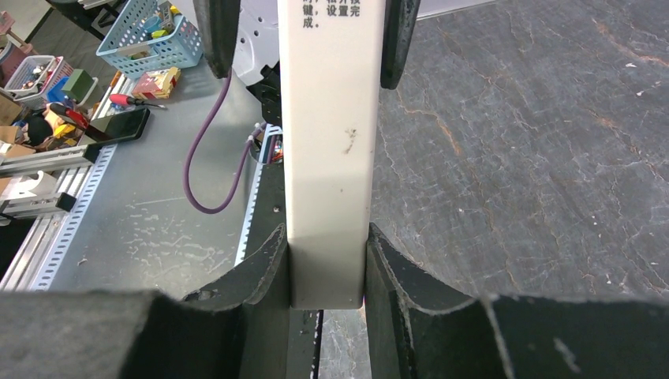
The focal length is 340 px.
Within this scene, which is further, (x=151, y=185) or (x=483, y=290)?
(x=151, y=185)

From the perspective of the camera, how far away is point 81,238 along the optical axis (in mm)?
576

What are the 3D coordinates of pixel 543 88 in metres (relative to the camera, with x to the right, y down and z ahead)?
(0.279, -0.134, 0.447)

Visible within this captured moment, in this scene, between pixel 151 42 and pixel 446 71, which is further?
pixel 151 42

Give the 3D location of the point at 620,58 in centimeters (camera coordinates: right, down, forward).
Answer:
(37.0, -16.9, 43.5)

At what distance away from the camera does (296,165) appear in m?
0.107

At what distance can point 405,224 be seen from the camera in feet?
1.360

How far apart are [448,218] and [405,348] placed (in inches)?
14.06

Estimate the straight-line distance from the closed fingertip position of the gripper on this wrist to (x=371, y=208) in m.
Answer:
0.295

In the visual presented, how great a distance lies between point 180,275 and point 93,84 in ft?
8.531

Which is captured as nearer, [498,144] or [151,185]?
[498,144]

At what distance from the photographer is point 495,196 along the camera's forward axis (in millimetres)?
398

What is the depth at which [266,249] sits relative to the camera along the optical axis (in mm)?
110

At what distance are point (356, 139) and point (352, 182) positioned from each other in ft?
0.047

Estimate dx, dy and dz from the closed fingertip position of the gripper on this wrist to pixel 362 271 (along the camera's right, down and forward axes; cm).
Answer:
(1.3, 1.3, -2.4)

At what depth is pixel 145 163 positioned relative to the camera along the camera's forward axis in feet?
2.038

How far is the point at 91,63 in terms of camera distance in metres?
2.681

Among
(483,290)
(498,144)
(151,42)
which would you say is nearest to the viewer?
(483,290)

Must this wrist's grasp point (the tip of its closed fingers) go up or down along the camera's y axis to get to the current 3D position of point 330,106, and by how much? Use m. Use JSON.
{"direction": "up", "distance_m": 0.041}

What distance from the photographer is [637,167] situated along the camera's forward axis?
0.365 meters

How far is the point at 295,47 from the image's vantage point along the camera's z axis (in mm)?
93

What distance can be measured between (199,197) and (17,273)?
0.361 metres

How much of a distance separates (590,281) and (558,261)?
31mm

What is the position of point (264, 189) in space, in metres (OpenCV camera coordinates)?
(-0.100, -0.002, 0.503)

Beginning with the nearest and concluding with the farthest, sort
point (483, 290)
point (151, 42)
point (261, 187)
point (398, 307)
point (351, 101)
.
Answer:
point (398, 307)
point (351, 101)
point (483, 290)
point (261, 187)
point (151, 42)

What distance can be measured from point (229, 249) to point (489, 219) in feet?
1.103

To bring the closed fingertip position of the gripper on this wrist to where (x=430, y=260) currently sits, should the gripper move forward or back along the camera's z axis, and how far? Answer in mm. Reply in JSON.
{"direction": "forward", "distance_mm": 235}
